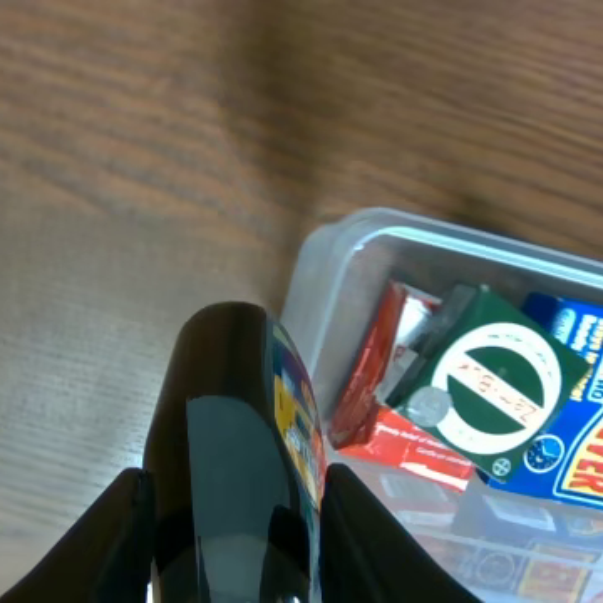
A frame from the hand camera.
Does moving the blue pack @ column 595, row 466 to the image centre require increasing its x-coordinate? Answer: no
Which half of a mirrored copy of this photo contains the blue pack, left or right? Answer: left
Pulling the green Zam-Buk box @ column 491, row 377 to centre it in the picture: is the trailing edge its left or right side? Answer: right
